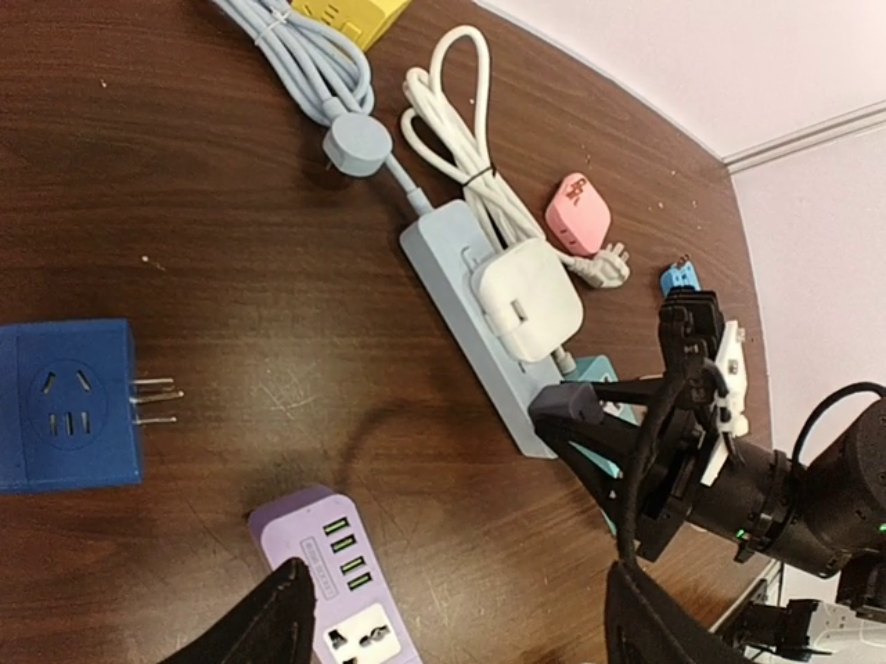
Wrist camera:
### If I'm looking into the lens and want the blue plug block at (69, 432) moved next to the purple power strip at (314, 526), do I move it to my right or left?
left

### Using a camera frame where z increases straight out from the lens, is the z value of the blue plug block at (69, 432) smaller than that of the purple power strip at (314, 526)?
yes

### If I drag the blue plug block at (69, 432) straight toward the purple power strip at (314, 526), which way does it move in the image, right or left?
right

